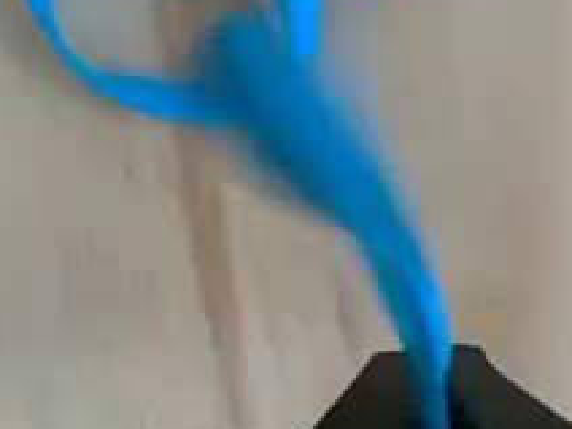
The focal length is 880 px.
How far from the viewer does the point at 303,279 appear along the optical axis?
0.14 m

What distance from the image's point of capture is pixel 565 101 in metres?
0.13

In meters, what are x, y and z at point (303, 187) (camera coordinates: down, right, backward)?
(-0.004, 0.003, -0.134)

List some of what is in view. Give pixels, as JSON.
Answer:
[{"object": "blue band", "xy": [416, 314]}]

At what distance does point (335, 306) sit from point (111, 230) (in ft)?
0.12

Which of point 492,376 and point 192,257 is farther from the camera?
point 192,257

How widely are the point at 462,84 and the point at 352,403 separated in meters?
0.06

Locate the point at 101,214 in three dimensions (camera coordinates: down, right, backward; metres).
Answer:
(0.000, -0.028, -0.135)

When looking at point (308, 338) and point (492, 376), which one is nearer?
point (492, 376)

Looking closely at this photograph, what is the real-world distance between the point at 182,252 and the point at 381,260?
1.22 inches

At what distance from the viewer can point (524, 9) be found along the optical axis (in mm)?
130

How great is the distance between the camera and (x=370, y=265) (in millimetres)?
136

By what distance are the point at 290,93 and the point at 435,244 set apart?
3.3 cm

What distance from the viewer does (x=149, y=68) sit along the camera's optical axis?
5.14 inches

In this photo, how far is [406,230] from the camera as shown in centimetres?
13.5

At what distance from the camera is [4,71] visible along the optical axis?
0.427 feet

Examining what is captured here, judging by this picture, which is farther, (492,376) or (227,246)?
(227,246)

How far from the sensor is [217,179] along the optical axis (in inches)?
5.30
